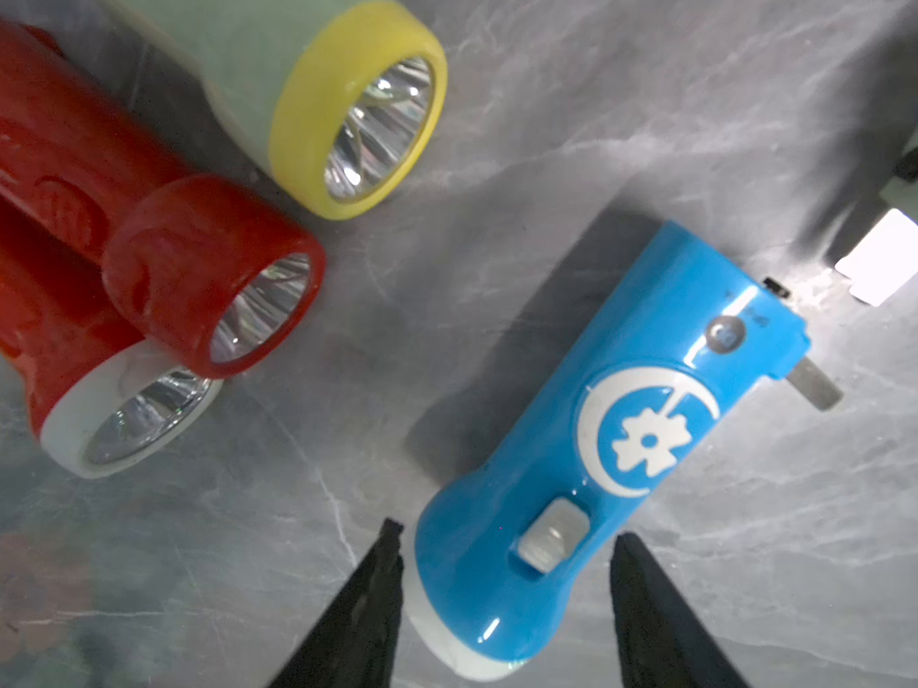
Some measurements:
<question>Does the plug at pixel (816, 386) appear on the right-hand side relative to the gripper?
A. Yes
B. No</question>
<answer>A. Yes</answer>
<question>Which horizontal and vertical shift centers the end effector on the blue flashlight at pixel (623, 400)?
A. left: 2 cm; down: 3 cm
B. left: 2 cm; up: 3 cm
C. right: 2 cm; up: 3 cm
D. right: 2 cm; down: 3 cm</question>
<answer>C. right: 2 cm; up: 3 cm</answer>
<question>How far forward of the tool tip is the plug at pixel (816, 386), along the tool axis?
A. 3 cm
B. 2 cm</question>
<answer>A. 3 cm</answer>
<question>In this camera frame, is the plug at pixel (816, 386) above or below where the gripper is pointing, i.e. should it move up or down?
A. down
B. up</question>
<answer>B. up</answer>
